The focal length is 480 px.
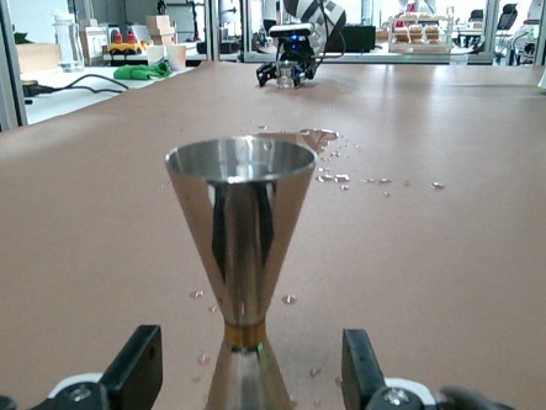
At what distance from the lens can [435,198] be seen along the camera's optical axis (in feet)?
1.440

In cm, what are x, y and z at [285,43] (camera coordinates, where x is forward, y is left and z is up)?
(112.9, -3.0, 38.8)

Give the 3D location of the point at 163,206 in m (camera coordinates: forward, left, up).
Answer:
(0.428, 0.098, -0.001)

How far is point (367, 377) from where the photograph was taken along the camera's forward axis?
0.129m

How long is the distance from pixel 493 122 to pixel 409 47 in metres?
1.880

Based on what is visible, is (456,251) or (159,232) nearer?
(456,251)

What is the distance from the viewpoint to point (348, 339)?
15.3cm

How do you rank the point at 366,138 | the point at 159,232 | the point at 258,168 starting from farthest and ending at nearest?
the point at 366,138, the point at 159,232, the point at 258,168

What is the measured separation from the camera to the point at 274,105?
2.988 ft

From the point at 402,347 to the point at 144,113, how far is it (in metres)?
0.715

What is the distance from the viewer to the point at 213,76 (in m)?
1.362

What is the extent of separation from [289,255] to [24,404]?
0.182 metres

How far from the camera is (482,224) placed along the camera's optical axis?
0.384 metres

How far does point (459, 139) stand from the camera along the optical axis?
25.42 inches

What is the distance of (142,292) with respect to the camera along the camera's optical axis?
0.295m

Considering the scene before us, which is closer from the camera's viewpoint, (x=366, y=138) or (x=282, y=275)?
(x=282, y=275)

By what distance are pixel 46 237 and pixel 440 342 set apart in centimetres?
29.1

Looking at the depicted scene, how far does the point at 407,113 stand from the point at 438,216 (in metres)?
0.461

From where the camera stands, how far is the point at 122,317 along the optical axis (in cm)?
27.1

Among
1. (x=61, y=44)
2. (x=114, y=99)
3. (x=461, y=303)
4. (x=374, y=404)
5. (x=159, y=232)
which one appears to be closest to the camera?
(x=374, y=404)

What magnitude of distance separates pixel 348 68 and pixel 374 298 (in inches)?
54.37

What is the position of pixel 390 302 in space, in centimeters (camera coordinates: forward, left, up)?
(28.2, -6.9, -5.7)

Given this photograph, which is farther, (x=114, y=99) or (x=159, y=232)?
(x=114, y=99)
